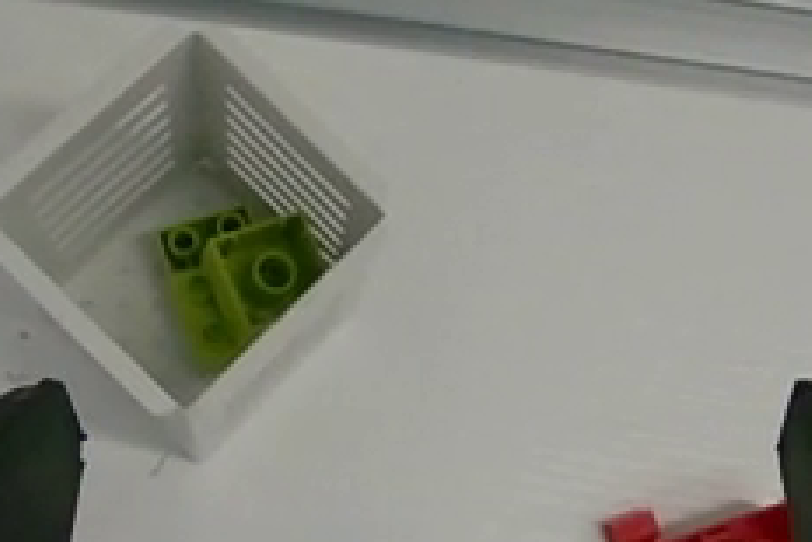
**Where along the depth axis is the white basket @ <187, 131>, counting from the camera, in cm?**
43.1

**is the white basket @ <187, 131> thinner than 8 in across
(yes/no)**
Yes

